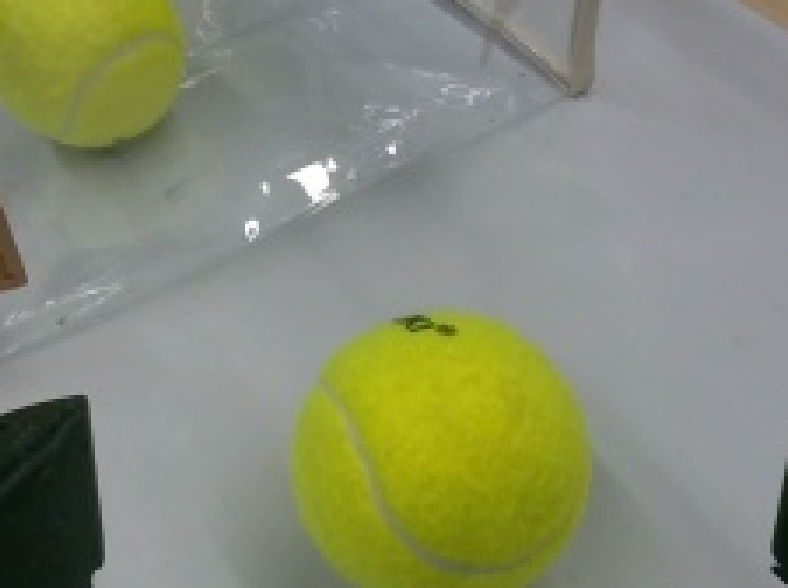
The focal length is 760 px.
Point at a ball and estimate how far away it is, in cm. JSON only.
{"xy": [439, 460], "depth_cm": 14.2}
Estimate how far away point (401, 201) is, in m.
0.265
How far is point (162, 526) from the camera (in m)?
0.200
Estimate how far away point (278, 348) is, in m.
0.231
